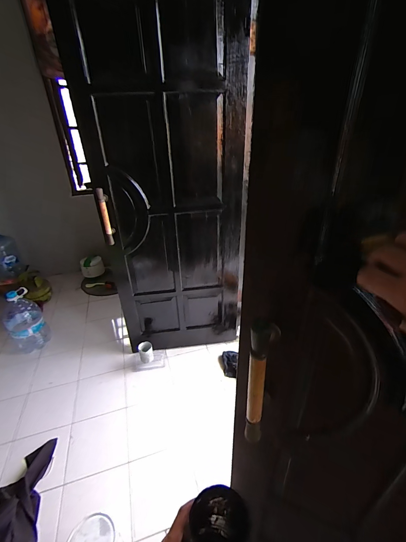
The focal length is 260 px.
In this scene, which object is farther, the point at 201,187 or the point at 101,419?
the point at 101,419

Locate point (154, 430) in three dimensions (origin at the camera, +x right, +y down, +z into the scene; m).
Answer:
(-0.308, 1.022, 1.666)

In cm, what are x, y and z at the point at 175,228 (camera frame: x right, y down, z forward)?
(-15.3, -23.5, 144.7)

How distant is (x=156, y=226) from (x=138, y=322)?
0.762 meters

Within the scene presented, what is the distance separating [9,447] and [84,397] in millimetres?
483

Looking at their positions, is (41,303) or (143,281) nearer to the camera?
(143,281)

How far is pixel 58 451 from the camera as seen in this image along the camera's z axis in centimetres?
144.3

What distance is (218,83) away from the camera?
3.860 feet

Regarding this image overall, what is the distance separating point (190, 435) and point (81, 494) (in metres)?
0.664

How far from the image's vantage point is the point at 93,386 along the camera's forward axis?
172.0 centimetres

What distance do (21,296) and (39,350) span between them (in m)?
0.516

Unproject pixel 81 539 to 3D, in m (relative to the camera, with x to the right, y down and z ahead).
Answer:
(-0.465, 1.031, 0.998)

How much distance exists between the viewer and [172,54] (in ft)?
3.686

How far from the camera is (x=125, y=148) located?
1.264 metres

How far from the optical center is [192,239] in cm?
149.9

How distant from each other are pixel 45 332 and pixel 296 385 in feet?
7.102

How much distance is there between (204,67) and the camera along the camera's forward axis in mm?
1155

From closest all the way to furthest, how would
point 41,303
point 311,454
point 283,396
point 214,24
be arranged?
point 283,396, point 311,454, point 214,24, point 41,303

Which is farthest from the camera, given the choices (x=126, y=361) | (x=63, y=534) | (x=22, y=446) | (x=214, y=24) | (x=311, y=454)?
(x=126, y=361)

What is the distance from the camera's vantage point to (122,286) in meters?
1.680

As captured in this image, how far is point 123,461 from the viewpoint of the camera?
138.3 cm

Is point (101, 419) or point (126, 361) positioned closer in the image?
point (101, 419)

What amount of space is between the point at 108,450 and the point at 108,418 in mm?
174
